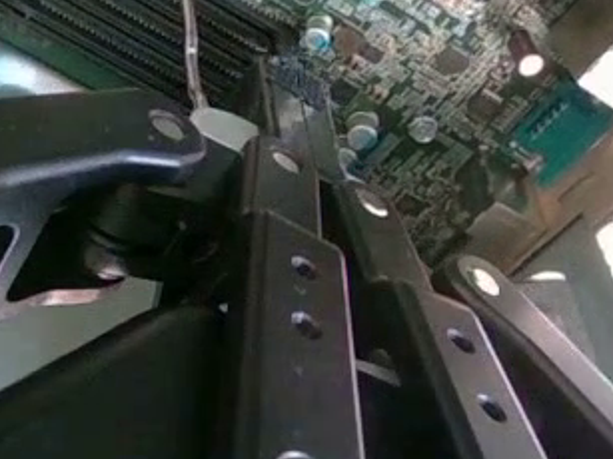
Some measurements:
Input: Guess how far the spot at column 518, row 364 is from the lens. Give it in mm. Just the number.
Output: 113
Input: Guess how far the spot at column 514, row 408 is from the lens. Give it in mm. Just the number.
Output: 91
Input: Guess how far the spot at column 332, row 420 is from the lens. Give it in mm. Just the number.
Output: 75
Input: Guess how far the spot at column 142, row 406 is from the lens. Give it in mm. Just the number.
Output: 73
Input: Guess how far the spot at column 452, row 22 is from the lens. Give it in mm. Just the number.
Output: 205
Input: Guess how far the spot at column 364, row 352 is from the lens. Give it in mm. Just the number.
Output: 105
